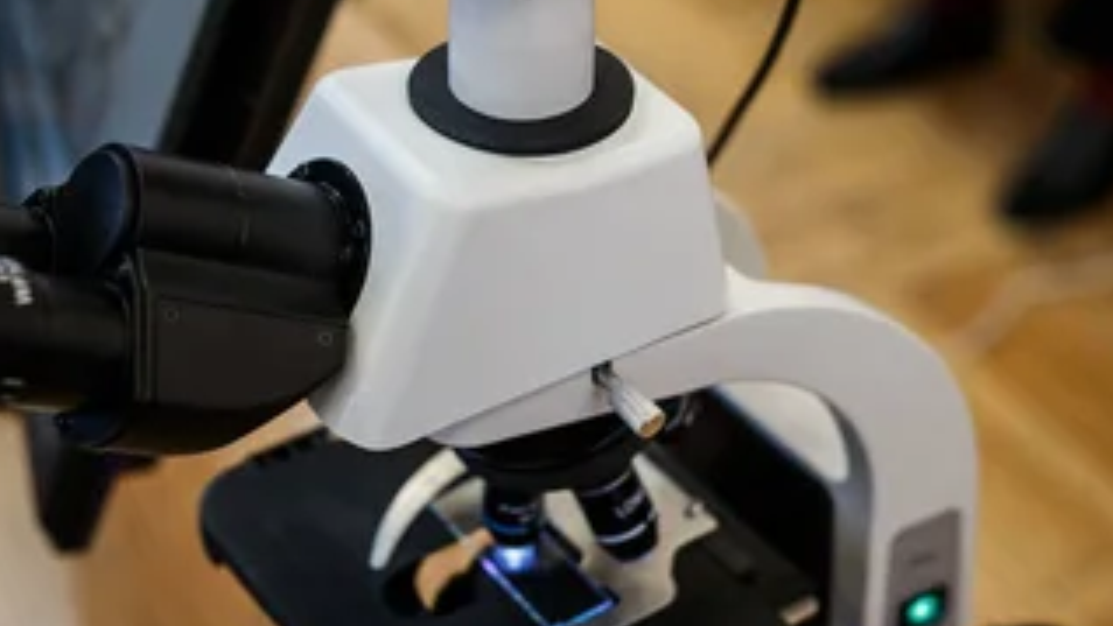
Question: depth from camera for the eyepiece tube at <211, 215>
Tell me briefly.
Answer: About 89.0 cm from the camera.

